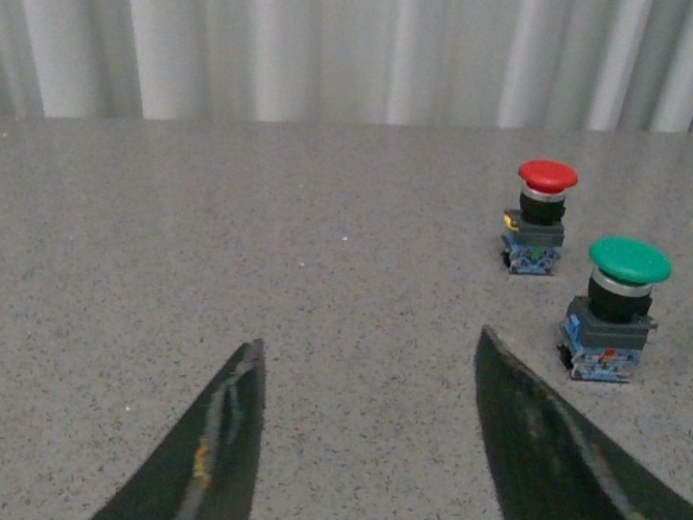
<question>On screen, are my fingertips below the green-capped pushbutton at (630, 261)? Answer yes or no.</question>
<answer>Yes</answer>
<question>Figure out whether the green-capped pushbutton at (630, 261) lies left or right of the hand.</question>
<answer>Right</answer>
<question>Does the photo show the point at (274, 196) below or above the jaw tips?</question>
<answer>Above</answer>
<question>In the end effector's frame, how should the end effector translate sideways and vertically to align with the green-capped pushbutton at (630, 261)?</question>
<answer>0.152m to the right, then 0.080m down</answer>
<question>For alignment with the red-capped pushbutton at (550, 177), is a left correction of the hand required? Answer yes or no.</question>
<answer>No</answer>
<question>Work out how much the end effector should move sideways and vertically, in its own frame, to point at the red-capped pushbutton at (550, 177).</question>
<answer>0.150m to the right, then 0.080m down</answer>
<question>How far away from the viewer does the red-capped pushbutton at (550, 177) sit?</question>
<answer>About 0.364m</answer>
